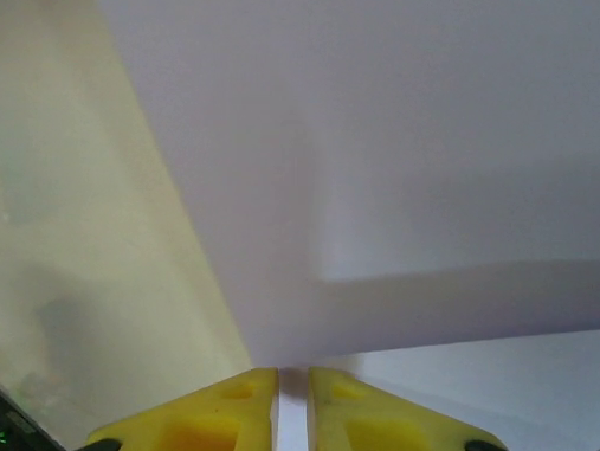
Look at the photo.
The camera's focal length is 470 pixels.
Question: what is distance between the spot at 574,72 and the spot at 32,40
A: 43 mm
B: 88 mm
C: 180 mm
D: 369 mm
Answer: C

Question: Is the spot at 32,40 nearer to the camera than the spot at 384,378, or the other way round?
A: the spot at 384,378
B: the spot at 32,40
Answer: A

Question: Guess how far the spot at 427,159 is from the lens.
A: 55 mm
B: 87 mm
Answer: B

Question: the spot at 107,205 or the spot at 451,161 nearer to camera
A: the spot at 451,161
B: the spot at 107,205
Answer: A

